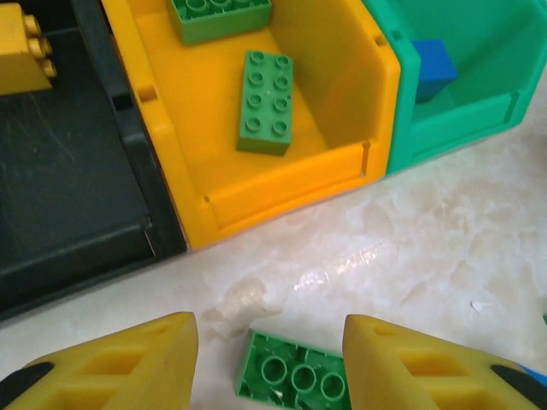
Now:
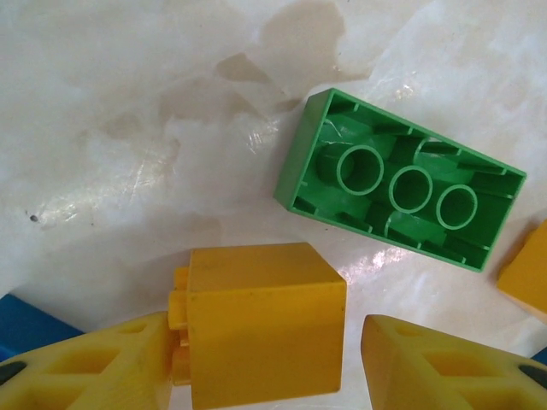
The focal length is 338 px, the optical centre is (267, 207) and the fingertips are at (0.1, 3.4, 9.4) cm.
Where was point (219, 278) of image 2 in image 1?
out of view
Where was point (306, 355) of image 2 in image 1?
out of view
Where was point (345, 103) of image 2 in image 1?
[262, 336]
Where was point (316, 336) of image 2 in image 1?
out of view
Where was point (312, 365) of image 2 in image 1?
out of view
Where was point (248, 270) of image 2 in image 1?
out of view
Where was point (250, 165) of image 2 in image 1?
[220, 367]
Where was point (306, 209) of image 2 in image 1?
[247, 394]
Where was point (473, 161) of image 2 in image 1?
[339, 357]
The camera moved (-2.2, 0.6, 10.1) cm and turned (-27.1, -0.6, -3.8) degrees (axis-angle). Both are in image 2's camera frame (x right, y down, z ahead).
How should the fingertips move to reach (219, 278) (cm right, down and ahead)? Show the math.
Match in image 1: out of view, so can't triangulate
Depth ≈ 8.1 cm
Right of the camera = (x − centre x) × depth ÷ focal length = (219 − 267) × 8.1 ÷ 338 = -1.2 cm
Down from the camera = (y − centre y) × depth ÷ focal length = (278 − 207) × 8.1 ÷ 338 = 1.7 cm
Offset = (right, down, depth) − fingertips = (-1.2, 1.7, 8.1) − (0.1, 3.4, 9.4) = (-1.3, -1.7, -1.3) cm
Would closing now pinch that exact spot? no
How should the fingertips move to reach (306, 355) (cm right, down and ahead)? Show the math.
Match in image 1: out of view, so can't triangulate
Depth ≈ 7.9 cm
Right of the camera = (x − centre x) × depth ÷ focal length = (306 − 267) × 7.9 ÷ 338 = 0.9 cm
Down from the camera = (y − centre y) × depth ÷ focal length = (355 − 207) × 7.9 ÷ 338 = 3.5 cm
Offset = (right, down, depth) − fingertips = (0.9, 3.5, 7.9) − (0.1, 3.4, 9.4) = (0.8, 0.1, -1.5) cm
Would closing now pinch that exact spot? yes
